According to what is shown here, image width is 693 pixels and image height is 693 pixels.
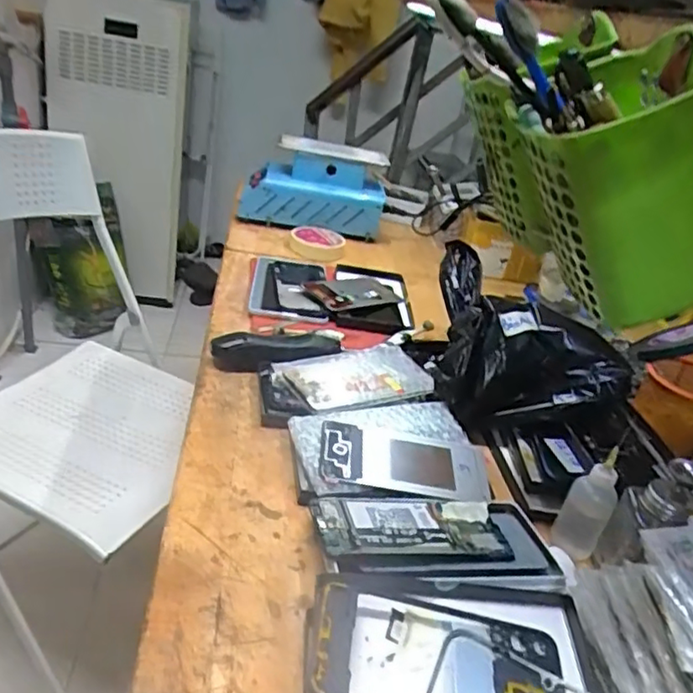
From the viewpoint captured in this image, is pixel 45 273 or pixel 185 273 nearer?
pixel 45 273

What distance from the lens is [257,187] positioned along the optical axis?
38.29 inches

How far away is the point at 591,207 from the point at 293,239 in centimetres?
71.0

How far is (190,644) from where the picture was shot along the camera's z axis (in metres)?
0.406

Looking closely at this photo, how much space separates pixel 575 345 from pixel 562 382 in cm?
3.8

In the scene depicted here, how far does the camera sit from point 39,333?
180.5cm

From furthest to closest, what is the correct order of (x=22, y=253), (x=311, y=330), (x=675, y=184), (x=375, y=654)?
(x=22, y=253)
(x=311, y=330)
(x=375, y=654)
(x=675, y=184)

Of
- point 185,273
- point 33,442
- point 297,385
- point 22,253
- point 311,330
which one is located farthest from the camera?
point 185,273

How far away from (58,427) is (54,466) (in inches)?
3.28

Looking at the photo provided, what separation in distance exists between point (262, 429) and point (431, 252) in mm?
515

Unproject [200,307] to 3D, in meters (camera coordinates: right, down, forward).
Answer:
(-0.469, -0.125, 2.053)

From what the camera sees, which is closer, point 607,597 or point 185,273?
point 607,597

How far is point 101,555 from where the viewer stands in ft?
2.621

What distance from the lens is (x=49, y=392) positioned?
103.7 centimetres

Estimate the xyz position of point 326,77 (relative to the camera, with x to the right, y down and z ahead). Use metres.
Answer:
(-0.045, -0.611, 1.456)

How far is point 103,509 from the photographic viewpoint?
33.21 inches

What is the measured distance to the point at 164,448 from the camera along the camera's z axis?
96.9 cm

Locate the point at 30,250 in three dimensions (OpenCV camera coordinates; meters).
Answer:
(-0.838, -0.255, 1.699)

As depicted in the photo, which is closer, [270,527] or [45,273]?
[270,527]

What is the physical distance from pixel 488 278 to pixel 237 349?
48.2cm

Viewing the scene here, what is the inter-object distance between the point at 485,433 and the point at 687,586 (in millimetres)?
299

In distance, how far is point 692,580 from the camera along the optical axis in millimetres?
357

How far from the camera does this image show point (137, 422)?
1.018m
